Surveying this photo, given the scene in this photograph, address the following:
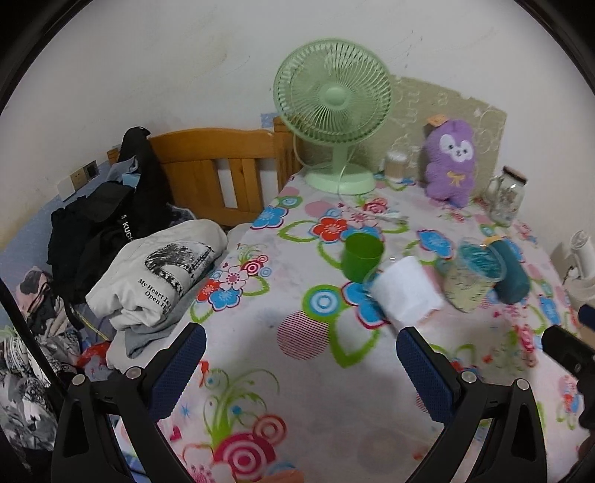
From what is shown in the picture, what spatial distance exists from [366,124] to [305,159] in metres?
0.295

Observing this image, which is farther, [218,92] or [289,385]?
[218,92]

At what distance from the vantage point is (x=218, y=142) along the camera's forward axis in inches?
24.10

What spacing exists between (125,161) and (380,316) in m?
0.999

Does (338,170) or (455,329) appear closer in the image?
(455,329)

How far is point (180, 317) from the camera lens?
0.401 metres

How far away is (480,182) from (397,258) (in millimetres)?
461

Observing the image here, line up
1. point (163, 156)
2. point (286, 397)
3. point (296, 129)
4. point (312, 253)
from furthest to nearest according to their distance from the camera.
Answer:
point (163, 156)
point (296, 129)
point (312, 253)
point (286, 397)

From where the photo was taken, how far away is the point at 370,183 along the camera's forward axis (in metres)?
0.503

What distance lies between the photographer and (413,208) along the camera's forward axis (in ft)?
1.444

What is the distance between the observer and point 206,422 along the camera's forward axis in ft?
0.541

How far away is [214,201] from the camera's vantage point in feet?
2.607

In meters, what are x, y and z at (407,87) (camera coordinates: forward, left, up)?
(0.403, -0.268, 0.430)

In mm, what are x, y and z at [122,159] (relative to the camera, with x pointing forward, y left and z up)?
(672, 743, 417)

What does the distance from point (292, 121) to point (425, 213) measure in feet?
1.082

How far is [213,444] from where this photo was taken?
5.86 inches

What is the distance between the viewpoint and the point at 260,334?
24.4 cm
